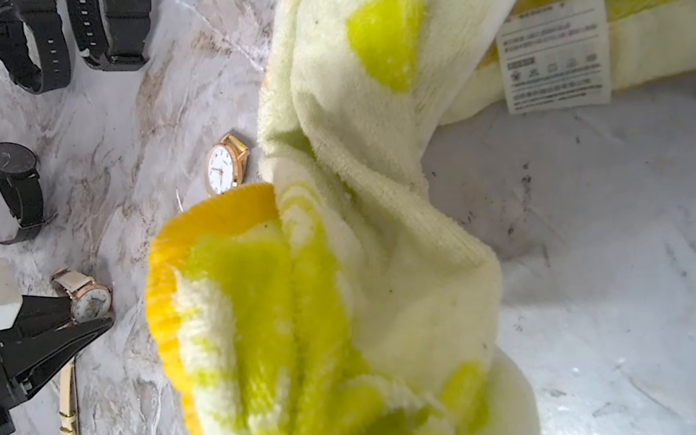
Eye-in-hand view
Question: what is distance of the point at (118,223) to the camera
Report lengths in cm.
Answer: 32.6 centimetres

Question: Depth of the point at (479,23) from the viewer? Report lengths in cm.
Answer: 14.8 centimetres

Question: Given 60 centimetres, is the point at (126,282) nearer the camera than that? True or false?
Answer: true

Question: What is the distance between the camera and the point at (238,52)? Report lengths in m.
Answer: 0.241 metres

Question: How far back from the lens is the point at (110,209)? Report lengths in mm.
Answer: 330 millimetres

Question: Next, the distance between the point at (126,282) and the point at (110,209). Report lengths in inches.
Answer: 2.1 inches

